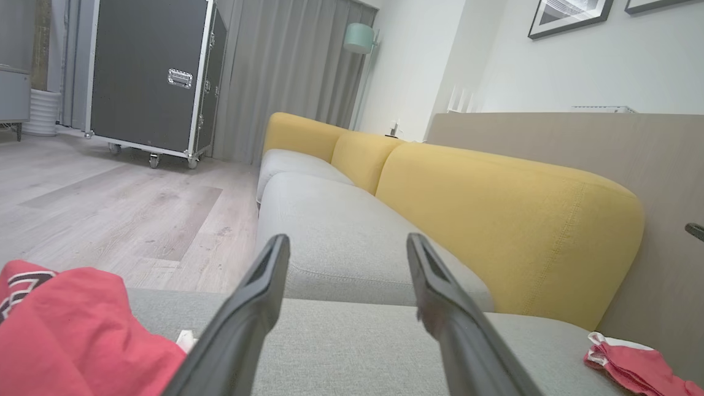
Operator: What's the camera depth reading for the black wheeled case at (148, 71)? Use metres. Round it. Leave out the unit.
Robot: 2.1
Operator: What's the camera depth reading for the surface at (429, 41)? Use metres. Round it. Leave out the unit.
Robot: 2.1
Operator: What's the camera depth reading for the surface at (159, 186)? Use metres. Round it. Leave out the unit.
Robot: 1.9
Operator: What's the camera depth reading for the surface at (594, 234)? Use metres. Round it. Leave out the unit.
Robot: 0.7
